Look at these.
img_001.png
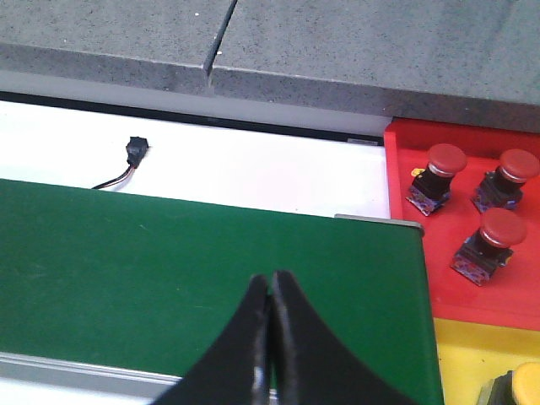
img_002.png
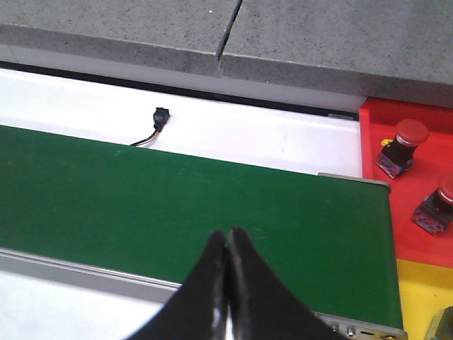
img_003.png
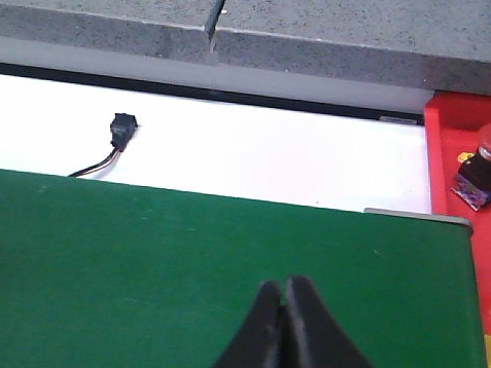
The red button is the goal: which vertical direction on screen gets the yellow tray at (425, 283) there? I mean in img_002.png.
Up
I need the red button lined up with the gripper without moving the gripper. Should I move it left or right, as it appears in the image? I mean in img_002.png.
Left
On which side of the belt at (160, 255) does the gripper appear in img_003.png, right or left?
Right
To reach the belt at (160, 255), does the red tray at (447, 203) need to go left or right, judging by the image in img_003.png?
Left
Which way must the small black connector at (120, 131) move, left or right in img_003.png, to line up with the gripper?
Right
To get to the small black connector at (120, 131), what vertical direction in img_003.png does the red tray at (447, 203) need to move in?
Up
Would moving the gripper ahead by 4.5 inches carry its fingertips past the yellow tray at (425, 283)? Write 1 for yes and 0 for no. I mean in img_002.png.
0
